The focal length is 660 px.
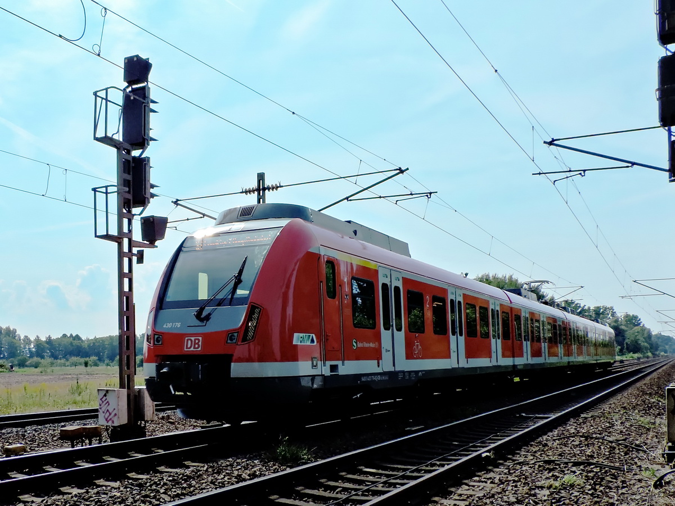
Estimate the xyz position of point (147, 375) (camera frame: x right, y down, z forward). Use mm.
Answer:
(-2928, 1881, 9972)

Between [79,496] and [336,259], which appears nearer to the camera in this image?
[79,496]

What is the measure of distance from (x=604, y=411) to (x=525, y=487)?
954 centimetres

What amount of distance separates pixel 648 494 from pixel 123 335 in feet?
25.5

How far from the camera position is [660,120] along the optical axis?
28.0 ft

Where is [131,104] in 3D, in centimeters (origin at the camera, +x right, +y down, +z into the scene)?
(-366, -264, 1150)

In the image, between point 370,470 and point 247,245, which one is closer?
point 370,470

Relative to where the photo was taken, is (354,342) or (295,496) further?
(354,342)

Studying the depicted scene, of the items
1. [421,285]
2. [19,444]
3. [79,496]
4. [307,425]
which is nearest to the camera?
[79,496]

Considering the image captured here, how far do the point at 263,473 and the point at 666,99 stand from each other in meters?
6.79

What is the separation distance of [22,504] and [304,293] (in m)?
4.73

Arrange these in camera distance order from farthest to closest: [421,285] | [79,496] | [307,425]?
[421,285]
[307,425]
[79,496]

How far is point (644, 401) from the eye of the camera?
19.5 m

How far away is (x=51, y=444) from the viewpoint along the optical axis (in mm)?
9655

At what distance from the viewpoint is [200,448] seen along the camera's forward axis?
849cm

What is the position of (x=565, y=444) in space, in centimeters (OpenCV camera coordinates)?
(349, 295, 1030)

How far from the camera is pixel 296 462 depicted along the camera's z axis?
26.6 feet

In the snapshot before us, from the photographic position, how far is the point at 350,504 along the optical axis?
6.24m

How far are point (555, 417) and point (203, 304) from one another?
23.9 ft

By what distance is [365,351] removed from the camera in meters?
11.1

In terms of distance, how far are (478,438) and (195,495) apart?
18.6 ft

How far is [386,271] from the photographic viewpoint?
40.8ft

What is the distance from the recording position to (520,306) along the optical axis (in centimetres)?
2245
